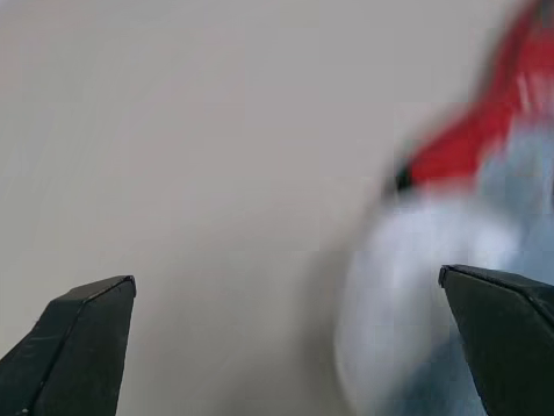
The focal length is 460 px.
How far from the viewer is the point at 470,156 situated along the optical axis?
0.197 metres

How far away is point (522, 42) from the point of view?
0.774ft

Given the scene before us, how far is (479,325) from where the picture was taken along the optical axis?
93 millimetres

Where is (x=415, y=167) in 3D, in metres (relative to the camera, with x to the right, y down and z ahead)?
(0.059, -0.017, 0.202)

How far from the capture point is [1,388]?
0.057m

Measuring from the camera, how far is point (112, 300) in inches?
3.38

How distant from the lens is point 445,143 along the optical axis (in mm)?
206

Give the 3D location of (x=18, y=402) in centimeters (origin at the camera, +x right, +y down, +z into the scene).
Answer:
(-3.4, 2.5, 5.5)

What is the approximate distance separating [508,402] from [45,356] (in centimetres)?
7.8

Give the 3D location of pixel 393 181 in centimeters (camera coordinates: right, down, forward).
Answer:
(5.2, -1.2, 21.0)

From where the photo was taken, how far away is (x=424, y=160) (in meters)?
0.203

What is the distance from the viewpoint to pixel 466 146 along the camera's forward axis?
0.201m

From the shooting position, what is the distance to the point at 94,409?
7.2 centimetres
